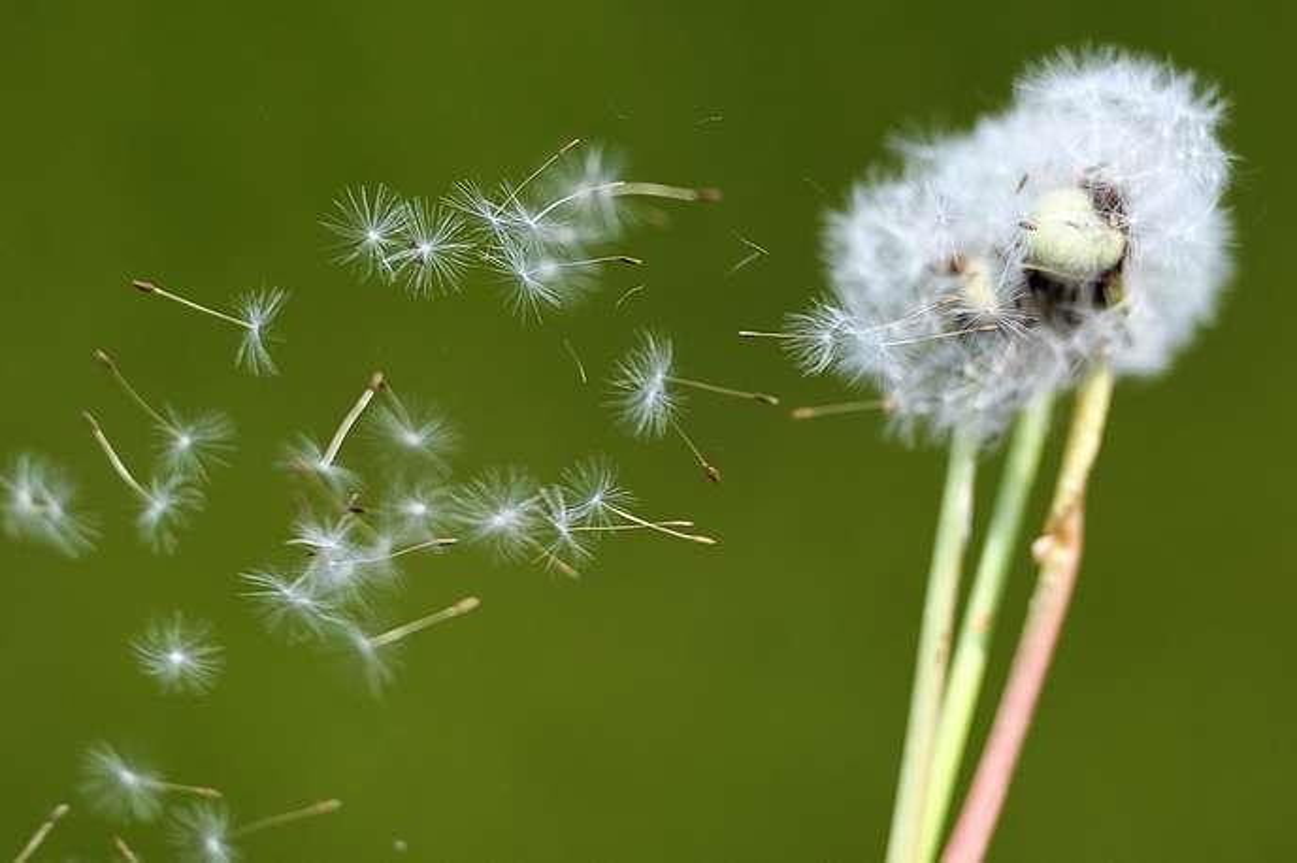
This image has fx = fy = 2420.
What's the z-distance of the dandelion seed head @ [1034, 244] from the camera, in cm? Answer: 20.6
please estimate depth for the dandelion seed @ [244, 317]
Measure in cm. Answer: 21.3
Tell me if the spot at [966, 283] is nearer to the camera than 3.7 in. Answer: no
